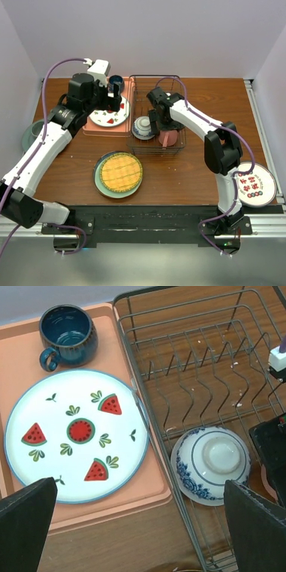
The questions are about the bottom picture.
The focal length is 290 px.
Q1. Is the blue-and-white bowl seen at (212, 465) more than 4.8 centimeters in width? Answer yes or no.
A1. yes

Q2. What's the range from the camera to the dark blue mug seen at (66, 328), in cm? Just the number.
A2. 46.8

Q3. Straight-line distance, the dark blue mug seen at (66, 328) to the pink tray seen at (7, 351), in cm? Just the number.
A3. 10.6

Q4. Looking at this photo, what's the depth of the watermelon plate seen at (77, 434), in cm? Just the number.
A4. 43.3

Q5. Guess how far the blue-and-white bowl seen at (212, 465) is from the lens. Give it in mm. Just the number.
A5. 376

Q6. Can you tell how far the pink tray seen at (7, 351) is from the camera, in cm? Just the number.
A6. 47.8

